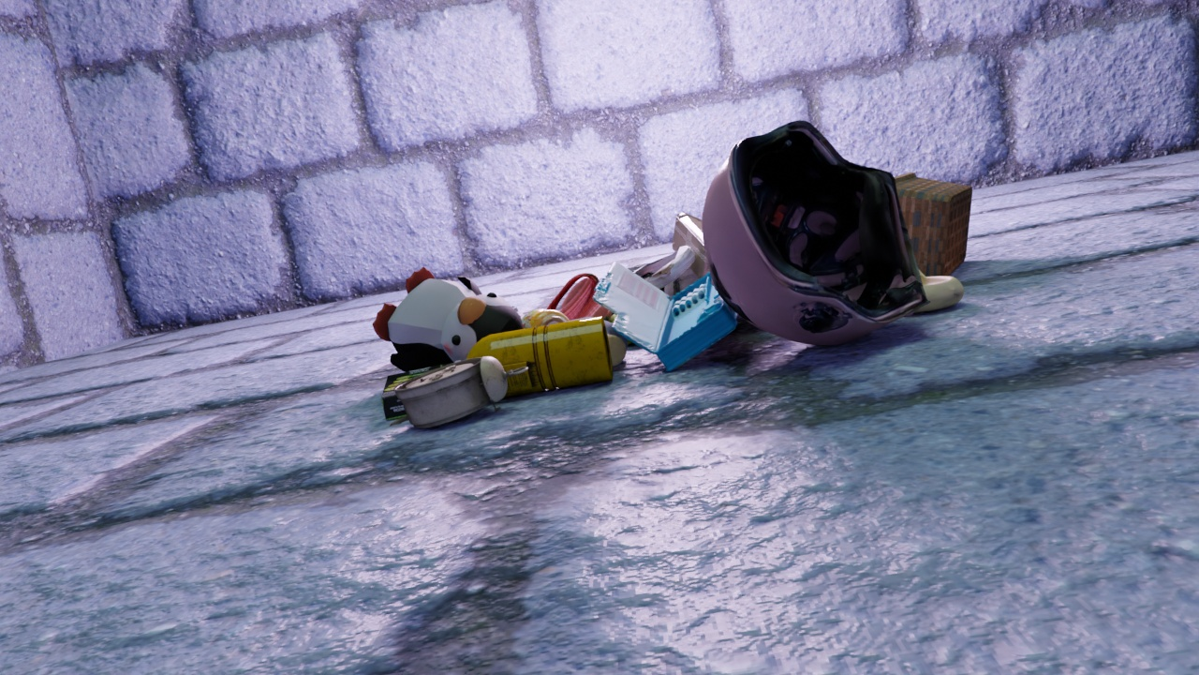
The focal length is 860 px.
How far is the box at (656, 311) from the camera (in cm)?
99.5
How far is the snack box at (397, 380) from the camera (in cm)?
98.7
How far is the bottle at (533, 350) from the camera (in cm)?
91.6
